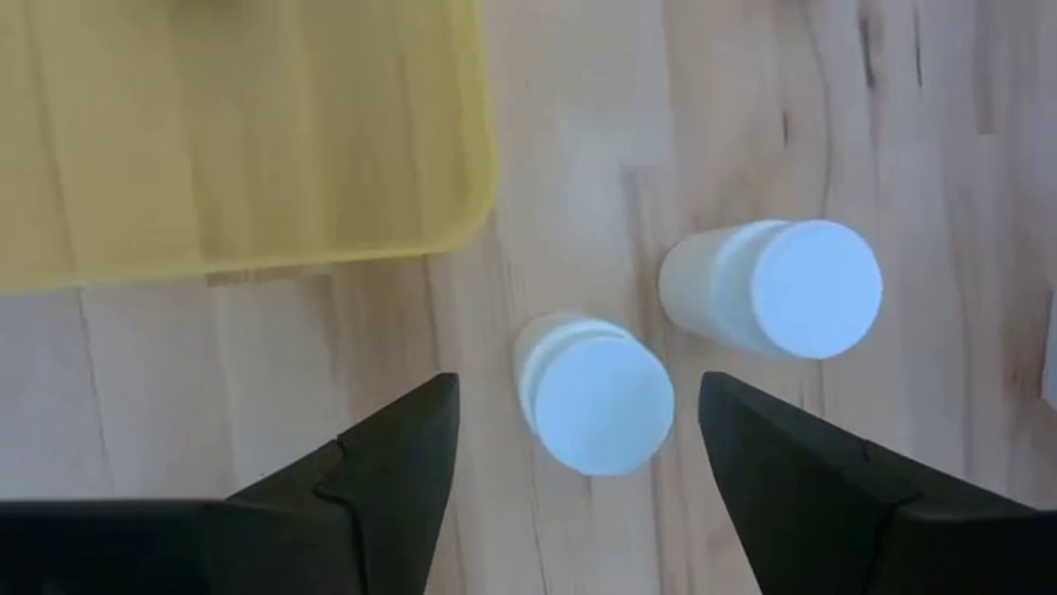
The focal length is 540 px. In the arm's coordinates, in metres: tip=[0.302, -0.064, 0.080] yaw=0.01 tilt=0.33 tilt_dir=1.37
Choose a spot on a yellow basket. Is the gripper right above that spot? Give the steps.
Yellow basket: at (240, 133)
Spot straight below the gripper: (568, 373)
Error right in the picture ≈ -0.107 m
Error up in the picture ≈ 0.076 m
Picture right, in the arm's axes = (cos(yaw), sin(yaw)) = (cos(0.01), sin(0.01)) = (1.000, 0.010)
Picture up, in the arm's axes = (-sin(yaw), cos(yaw)) = (-0.010, 1.000)
Move = error right × picture right + error up × picture up = -0.107 × (1.000, 0.010) + 0.076 × (-0.010, 1.000) = (-0.108, 0.075) m
New position = tip + move = (0.302, -0.064) + (-0.108, 0.075) = (0.194, 0.011) m
Distance to move = √((-0.108)² + 0.075²) = 0.131 m
Lined up (within 0.02 m)? 0.131 ≥ 0.02, so no
